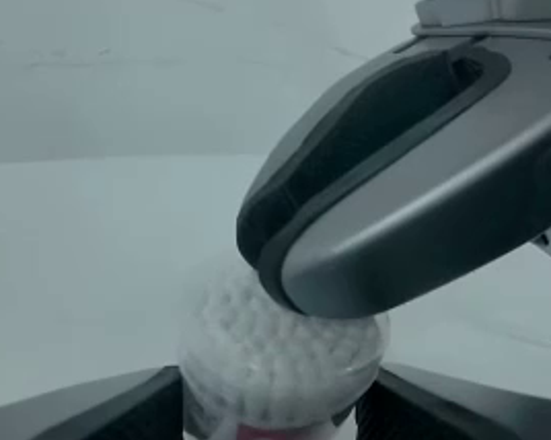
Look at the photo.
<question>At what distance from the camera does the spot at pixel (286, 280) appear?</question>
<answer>2.4 inches.</answer>
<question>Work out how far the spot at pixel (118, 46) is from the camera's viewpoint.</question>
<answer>21.3 inches.</answer>
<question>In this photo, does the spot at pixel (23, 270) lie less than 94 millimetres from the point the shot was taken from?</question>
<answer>No.</answer>
